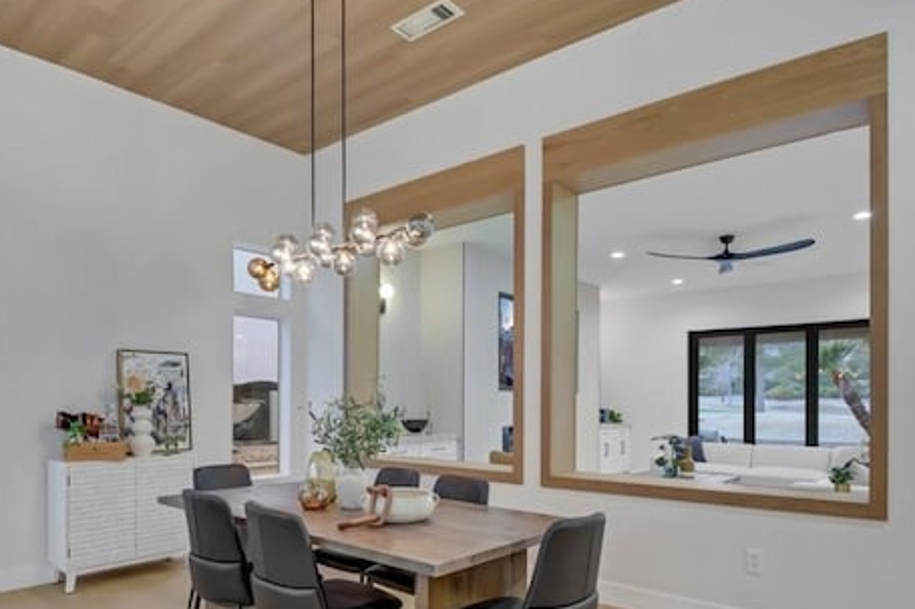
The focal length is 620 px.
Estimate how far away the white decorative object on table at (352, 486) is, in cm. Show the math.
Edges: (352, 468), (352, 510)
Real span ≈ 19.9 cm
Span in pixels = 510 − 468 = 42 px
Distance = focal length × real span / span in pixels = 620 × 19.9 / 42 = 293.8 cm
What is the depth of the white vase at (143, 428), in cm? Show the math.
Edges: (138, 404), (143, 457)
Real span ≈ 37.5 cm
Span in pixels = √((143 − 138)² + (457 − 404)²) = 53 px
Distance = focal length × real span / span in pixels = 620 × 37.5 / 53 = 438.7 cm
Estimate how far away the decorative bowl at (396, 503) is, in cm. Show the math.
Edges: (365, 504), (436, 504)
Real span ≈ 30.8 cm
Span in pixels = 436 − 365 = 71 px
Distance = focal length × real span / span in pixels = 620 × 30.8 / 71 = 269.0 cm
